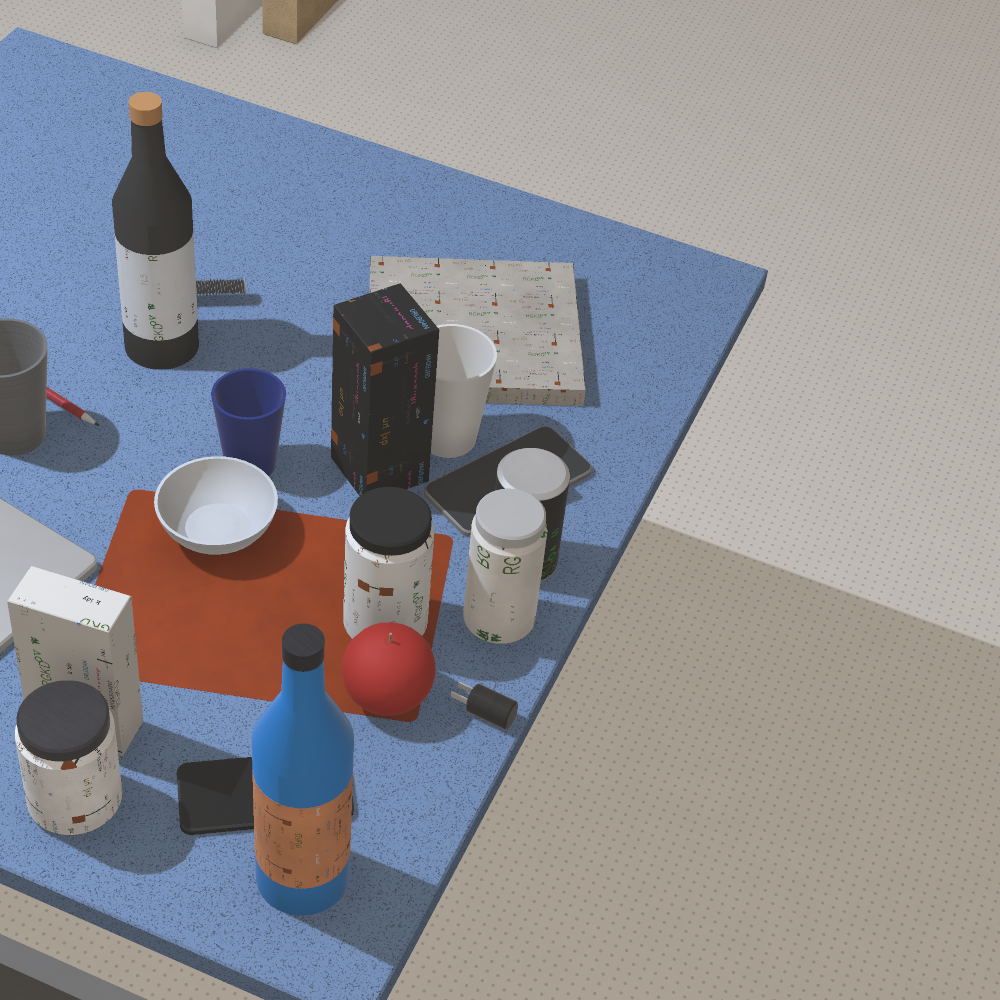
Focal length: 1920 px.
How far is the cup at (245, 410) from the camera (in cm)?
183.6
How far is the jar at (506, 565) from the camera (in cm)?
171.0
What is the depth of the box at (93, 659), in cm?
158.1
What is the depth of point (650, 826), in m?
2.72
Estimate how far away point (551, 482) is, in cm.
172.5
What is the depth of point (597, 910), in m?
2.62
